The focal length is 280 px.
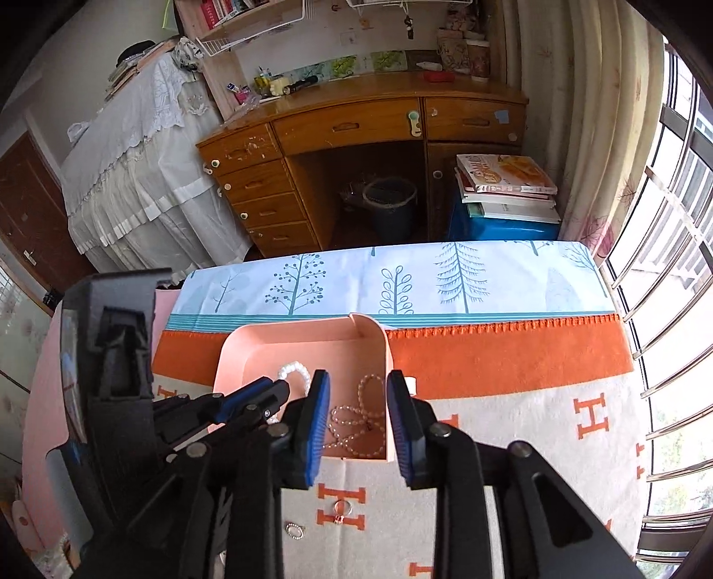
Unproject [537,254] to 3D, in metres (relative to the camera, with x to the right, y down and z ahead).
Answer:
(0.242, -0.071, 0.305)

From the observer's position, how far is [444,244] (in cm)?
34.3

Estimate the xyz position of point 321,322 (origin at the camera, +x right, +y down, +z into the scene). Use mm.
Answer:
(-35, 15, 260)

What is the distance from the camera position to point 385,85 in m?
0.697

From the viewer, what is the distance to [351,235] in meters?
1.335

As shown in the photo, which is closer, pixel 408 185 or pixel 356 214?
pixel 408 185

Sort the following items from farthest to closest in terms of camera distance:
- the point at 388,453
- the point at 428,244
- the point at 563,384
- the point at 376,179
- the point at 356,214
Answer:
the point at 356,214
the point at 376,179
the point at 428,244
the point at 563,384
the point at 388,453

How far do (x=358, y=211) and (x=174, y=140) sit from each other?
1.005 m

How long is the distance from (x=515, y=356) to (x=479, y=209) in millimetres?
504

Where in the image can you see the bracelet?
[294,372]

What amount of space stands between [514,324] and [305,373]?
23.1 cm

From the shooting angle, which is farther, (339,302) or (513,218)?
(513,218)

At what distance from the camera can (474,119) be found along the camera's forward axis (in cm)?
63.5

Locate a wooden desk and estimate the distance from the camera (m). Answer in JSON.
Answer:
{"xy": [357, 129], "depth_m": 0.742}

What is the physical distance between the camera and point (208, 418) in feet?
0.478

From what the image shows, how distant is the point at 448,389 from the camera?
0.800ft

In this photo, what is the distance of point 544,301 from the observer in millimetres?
268

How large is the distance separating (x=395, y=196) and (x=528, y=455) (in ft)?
3.867

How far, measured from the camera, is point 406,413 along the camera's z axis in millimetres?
89
